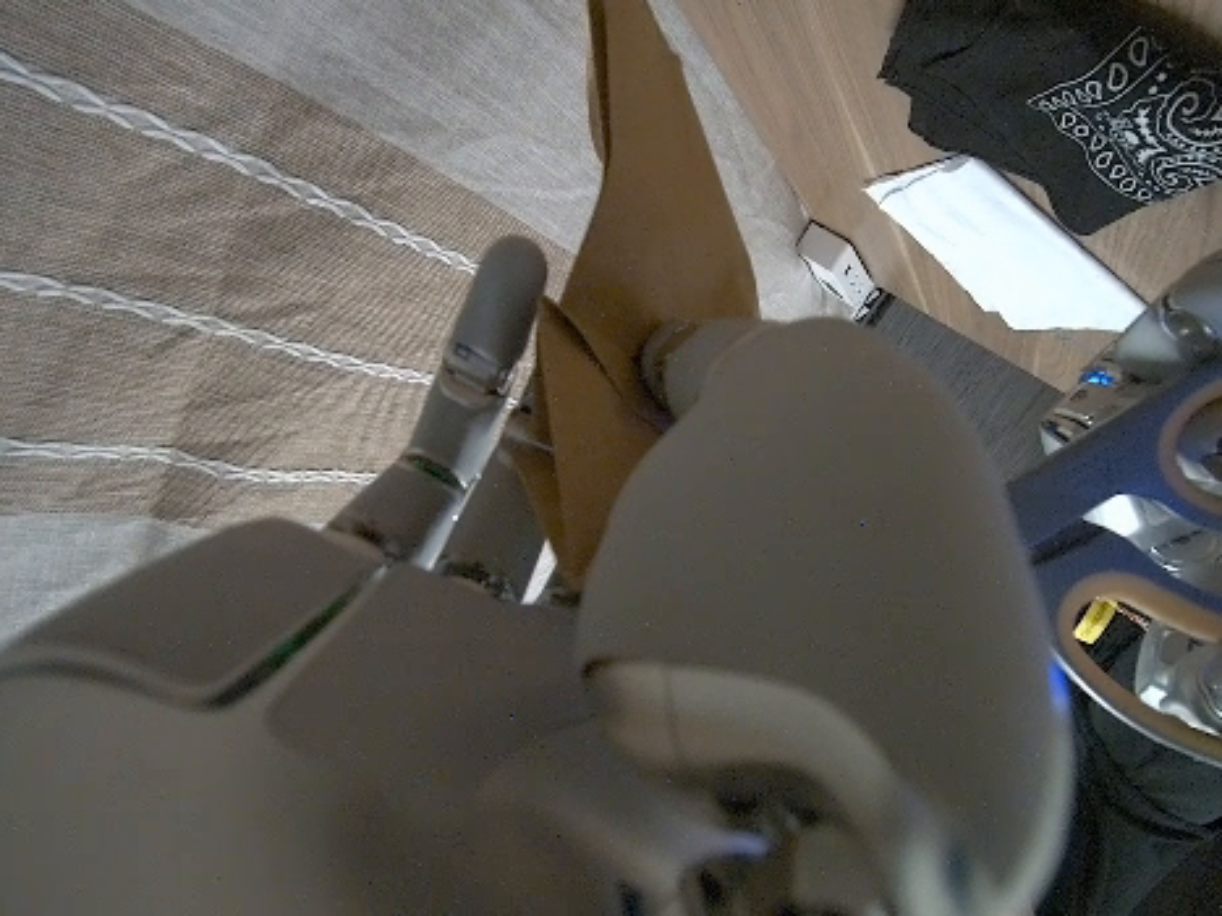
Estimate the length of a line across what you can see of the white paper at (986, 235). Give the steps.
Physical size: about 21.5 cm
Edge pixels: (912, 170), (1090, 328)
Apparent size = sqrt((1090 - 912)^2 + (328 - 170)^2) = 238 px
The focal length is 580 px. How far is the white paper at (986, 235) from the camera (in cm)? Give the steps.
Distance from the camera = focal length * physical size / apparent size = 580 * 21.5 / 238 = 52.4 cm
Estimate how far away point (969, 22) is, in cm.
26.6
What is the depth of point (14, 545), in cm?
39.1
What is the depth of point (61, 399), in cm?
36.7
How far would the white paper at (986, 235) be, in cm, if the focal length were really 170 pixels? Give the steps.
Distance from the camera = focal length * physical size / apparent size = 170 * 21.5 / 238 = 15.4 cm
